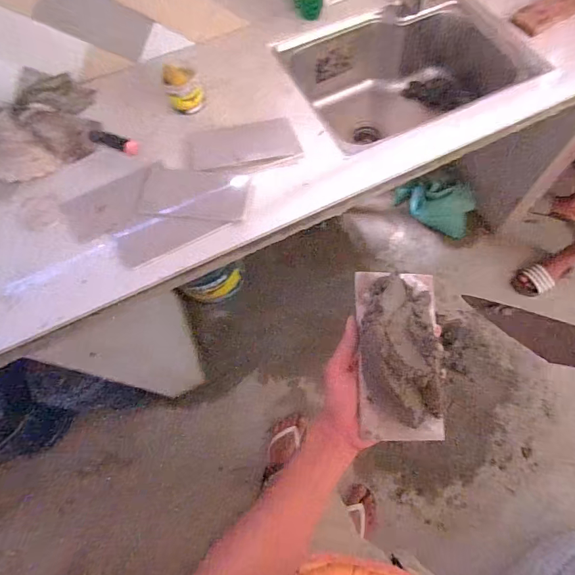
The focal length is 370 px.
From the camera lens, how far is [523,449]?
1257mm

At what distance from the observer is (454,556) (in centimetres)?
116.8

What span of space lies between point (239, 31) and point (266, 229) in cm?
53.7

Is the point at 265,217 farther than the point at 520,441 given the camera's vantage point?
No

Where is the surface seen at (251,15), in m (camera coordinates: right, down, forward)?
(-0.082, -0.645, 0.876)

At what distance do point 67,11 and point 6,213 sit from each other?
421 millimetres

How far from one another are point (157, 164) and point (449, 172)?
3.867ft

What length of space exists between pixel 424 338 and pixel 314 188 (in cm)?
45.2

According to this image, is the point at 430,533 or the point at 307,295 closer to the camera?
the point at 430,533

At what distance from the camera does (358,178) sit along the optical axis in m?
0.773

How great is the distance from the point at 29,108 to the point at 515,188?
149.1 cm

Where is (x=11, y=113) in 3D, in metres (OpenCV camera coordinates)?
(-0.566, -0.361, 0.807)

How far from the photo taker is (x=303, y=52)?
92.4 centimetres

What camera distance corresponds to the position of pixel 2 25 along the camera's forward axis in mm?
771

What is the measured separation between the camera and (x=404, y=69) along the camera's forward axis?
1052mm

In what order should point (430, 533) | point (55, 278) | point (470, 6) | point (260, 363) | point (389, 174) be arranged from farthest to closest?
1. point (260, 363)
2. point (430, 533)
3. point (470, 6)
4. point (389, 174)
5. point (55, 278)

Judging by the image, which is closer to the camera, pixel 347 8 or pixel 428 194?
pixel 347 8

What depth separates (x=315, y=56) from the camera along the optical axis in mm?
944

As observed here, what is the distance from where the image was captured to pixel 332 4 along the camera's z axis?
3.024 feet

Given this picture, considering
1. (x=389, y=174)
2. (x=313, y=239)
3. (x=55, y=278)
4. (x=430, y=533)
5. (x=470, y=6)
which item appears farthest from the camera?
(x=313, y=239)

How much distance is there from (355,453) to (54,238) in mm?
659

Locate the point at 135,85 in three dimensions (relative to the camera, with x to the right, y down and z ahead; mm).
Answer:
(-340, -458, 859)

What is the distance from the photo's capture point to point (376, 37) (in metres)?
0.965
